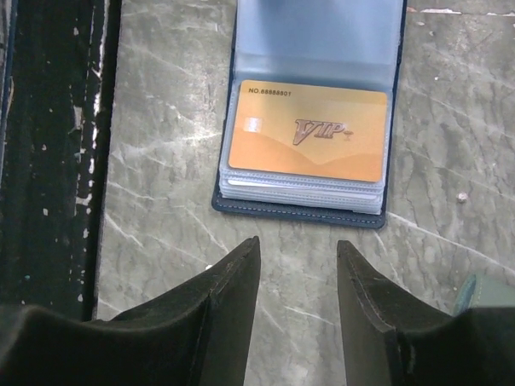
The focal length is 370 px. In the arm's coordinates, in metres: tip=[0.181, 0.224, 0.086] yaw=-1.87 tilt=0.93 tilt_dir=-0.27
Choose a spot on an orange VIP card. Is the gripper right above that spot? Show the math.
Orange VIP card: at (309, 131)
Spot straight below the gripper: (305, 240)
Gap right in the picture ~ 0.003 m
Gap up in the picture ~ 0.063 m
Picture right, in the arm's axes = (cos(yaw), sin(yaw)) = (cos(-1.87), sin(-1.87)) = (-0.295, -0.956)
Picture up, in the arm's axes = (-sin(yaw), cos(yaw)) = (0.956, -0.295)
Move = gap right * picture right + gap up * picture up = 0.003 * (-0.295, -0.956) + 0.063 * (0.956, -0.295) = (0.059, -0.021) m
Target = tip + move = (0.181, 0.224) + (0.059, -0.021) = (0.240, 0.203) m
Distance to move = sqrt(0.059**2 + (-0.021)**2) = 0.063 m
Lined up (within 0.02 m)? 0.063 >= 0.02, so no
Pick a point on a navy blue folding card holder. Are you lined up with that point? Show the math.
Navy blue folding card holder: at (326, 43)
Spot straight below the gripper: (305, 240)
Gap right in the picture ~ 0.012 m
Gap up in the picture ~ 0.116 m
Picture right, in the arm's axes = (cos(yaw), sin(yaw)) = (cos(-1.87), sin(-1.87)) = (-0.295, -0.956)
Picture up, in the arm's axes = (-sin(yaw), cos(yaw)) = (0.956, -0.295)
Move = gap right * picture right + gap up * picture up = 0.012 * (-0.295, -0.956) + 0.116 * (0.956, -0.295) = (0.107, -0.046) m
Target = tip + move = (0.181, 0.224) + (0.107, -0.046) = (0.288, 0.178) m
Distance to move = sqrt(0.107**2 + (-0.046)**2) = 0.116 m
Lined up (within 0.02 m)? 0.116 >= 0.02, so no
